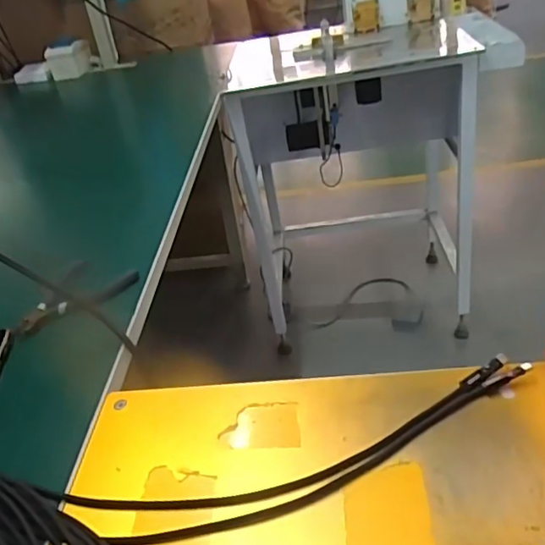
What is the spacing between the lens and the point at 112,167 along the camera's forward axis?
154.0 centimetres

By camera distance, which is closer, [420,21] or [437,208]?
[420,21]

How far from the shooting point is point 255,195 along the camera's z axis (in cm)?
131.2

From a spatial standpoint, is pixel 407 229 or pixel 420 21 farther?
pixel 407 229

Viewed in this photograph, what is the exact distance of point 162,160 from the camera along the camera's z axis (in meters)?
1.62

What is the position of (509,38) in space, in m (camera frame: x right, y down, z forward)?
(0.514, -0.506, 1.206)

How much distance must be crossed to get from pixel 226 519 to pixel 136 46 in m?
1.42

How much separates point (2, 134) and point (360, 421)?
152.1 centimetres

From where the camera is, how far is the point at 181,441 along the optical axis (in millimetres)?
400

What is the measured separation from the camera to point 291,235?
1.80 m

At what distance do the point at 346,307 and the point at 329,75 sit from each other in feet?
2.27

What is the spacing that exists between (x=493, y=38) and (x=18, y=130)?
1203 mm

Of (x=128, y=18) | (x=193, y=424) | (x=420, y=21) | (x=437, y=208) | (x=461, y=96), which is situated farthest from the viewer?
(x=437, y=208)

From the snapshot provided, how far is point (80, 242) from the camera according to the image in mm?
1564

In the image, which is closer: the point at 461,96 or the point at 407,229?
the point at 461,96

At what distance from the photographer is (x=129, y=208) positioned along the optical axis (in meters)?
1.59

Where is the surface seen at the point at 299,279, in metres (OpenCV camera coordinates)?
(0.087, 0.024, 1.826)

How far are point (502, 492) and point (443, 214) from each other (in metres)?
1.41

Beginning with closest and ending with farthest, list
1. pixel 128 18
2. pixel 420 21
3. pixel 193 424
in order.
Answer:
pixel 193 424
pixel 420 21
pixel 128 18

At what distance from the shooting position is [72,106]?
1449 millimetres

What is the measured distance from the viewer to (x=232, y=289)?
179.7 centimetres

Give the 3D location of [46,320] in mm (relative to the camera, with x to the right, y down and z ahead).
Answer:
(-221, 47, 547)

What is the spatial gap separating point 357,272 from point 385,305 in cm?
20.4
